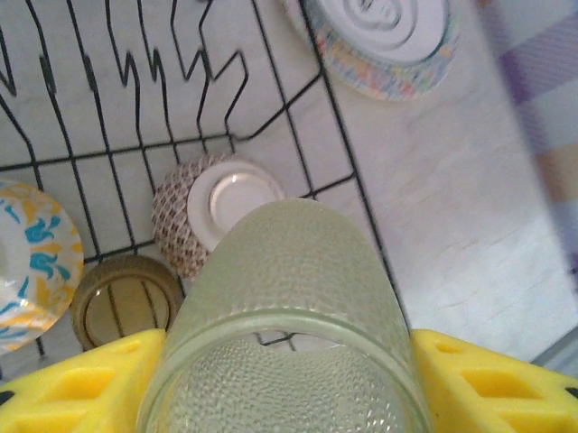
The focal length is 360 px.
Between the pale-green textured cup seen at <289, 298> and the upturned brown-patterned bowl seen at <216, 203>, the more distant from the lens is the upturned brown-patterned bowl.
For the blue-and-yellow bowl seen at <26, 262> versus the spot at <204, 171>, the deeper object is the spot at <204, 171>.
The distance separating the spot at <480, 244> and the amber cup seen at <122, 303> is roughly 42.9 cm.
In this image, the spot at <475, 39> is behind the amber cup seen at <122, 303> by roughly 32.1 cm.
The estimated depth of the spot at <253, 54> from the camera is 36.8 cm.
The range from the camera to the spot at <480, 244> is 45.3 cm.
